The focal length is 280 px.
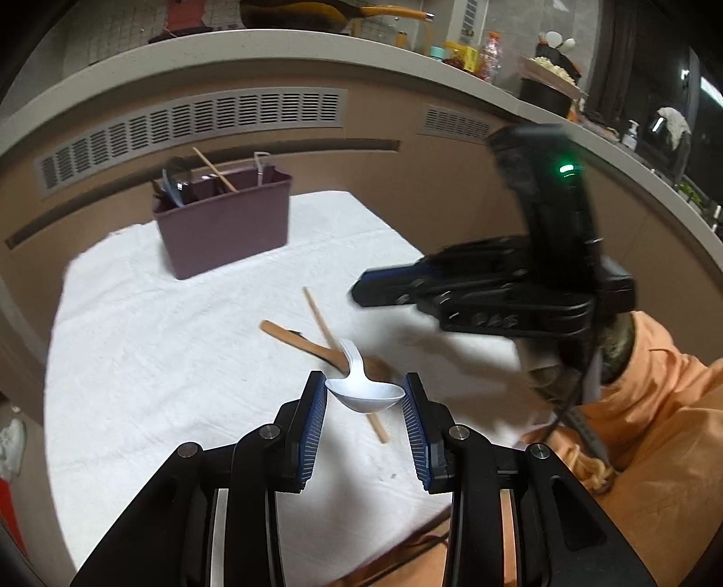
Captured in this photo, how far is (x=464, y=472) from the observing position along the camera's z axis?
60 millimetres

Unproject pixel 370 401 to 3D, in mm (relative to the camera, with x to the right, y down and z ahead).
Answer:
(3, 39, 110)

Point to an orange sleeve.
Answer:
(655, 407)

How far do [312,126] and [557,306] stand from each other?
498mm

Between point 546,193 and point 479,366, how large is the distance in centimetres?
24.3

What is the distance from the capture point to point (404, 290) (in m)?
0.158

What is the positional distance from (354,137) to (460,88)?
0.963 feet

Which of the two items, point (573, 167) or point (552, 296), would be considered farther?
point (552, 296)

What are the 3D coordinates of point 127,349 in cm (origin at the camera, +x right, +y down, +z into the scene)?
(-26.8, 5.0, 23.0)

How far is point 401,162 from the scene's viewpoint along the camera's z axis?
0.589m

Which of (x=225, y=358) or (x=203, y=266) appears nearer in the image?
(x=225, y=358)

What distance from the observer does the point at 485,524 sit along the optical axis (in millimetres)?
42

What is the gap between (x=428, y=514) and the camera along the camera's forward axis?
0.177m

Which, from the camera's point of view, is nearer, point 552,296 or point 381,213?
point 552,296

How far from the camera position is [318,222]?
457mm

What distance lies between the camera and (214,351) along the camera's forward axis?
0.258 m

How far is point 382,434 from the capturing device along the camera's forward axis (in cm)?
22.8

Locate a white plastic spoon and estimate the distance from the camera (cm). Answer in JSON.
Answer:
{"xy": [366, 398], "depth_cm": 10.9}

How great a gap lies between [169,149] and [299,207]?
0.877 ft
